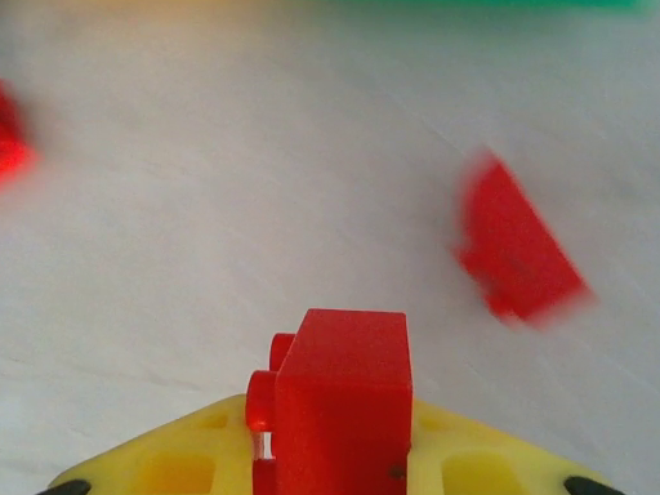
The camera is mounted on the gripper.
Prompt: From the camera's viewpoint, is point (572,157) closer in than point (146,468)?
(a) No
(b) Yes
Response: a

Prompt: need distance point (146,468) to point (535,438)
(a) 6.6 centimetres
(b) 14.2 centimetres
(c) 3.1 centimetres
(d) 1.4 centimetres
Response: b

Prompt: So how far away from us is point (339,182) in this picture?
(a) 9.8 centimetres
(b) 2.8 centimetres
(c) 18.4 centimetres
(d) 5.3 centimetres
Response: c

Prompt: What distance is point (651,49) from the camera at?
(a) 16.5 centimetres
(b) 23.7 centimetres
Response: a

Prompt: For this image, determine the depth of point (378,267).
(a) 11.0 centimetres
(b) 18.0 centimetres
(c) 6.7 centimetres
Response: b

